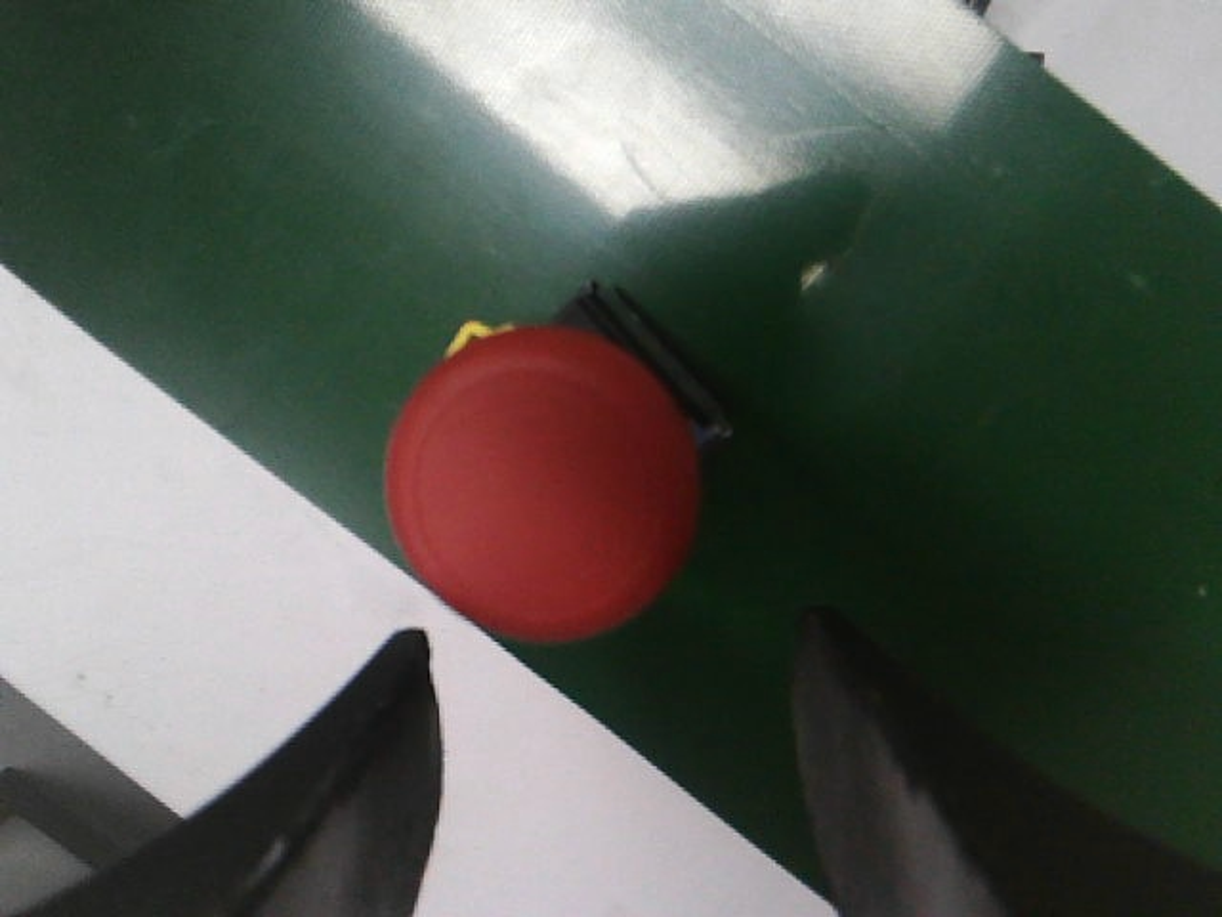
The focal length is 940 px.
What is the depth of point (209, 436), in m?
0.274
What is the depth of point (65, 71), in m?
0.189
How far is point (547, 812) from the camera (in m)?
0.284
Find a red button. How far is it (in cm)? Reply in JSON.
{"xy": [545, 469], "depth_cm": 10.9}
